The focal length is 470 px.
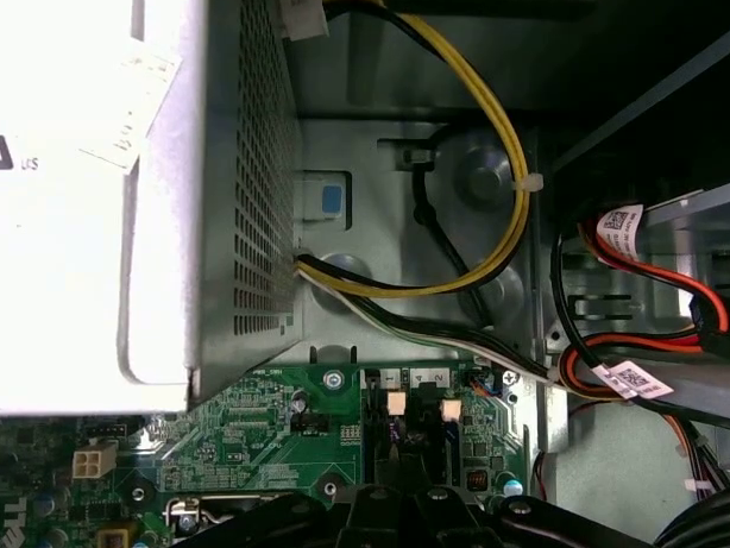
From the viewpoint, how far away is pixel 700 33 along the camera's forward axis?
139 millimetres

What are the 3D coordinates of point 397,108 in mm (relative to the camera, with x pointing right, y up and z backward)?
(14, 71, -203)

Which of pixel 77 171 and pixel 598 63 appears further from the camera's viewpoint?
pixel 598 63

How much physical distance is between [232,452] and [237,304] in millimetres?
135

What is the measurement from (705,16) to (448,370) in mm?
143

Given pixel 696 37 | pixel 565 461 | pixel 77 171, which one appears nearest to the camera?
pixel 77 171

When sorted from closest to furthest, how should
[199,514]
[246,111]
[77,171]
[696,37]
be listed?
1. [77,171]
2. [246,111]
3. [696,37]
4. [199,514]

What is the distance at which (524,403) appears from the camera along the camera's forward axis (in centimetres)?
20.2

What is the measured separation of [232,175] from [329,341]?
5.49 inches

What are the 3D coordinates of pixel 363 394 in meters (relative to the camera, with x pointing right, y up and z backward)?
(-0.001, -0.049, -0.191)

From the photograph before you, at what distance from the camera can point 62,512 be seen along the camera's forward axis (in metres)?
0.181

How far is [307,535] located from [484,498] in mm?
113

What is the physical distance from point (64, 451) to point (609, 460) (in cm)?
23.1

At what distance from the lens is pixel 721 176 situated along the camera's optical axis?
0.117m

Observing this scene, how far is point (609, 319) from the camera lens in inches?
8.05

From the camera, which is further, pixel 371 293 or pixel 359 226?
pixel 359 226

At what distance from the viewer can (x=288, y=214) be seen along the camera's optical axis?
153 millimetres

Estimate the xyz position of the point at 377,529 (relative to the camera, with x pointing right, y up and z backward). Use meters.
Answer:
(0.002, -0.045, -0.081)

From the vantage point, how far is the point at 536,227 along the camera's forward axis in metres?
0.209

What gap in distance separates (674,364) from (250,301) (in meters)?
0.121

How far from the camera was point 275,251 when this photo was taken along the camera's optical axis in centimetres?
12.0

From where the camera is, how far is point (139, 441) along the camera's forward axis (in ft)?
0.608
